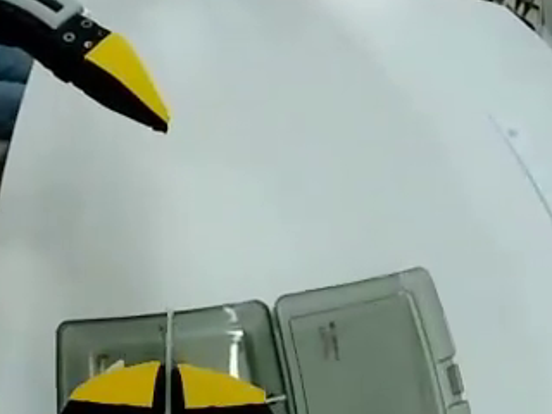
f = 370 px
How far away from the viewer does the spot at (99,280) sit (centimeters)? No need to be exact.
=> Depth: 22 cm.
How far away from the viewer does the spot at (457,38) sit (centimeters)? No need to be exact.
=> Depth: 56 cm.
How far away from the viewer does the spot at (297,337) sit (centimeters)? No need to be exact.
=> Depth: 20 cm.
